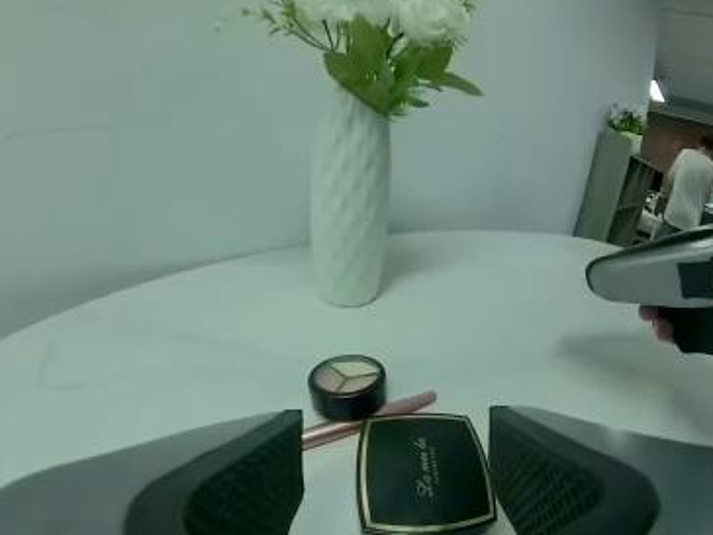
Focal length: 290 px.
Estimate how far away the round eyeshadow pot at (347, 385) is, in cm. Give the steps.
Real size ~ 4.7 cm
Edges: (308, 389), (386, 389)
Apparent size = 386 - 308 = 78 px
Depth = focal length * real size / apparent size = 290 * 4.7 / 78 = 17.5 cm
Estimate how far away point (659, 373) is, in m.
0.21
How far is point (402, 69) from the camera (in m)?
0.19
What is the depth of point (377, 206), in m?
0.24
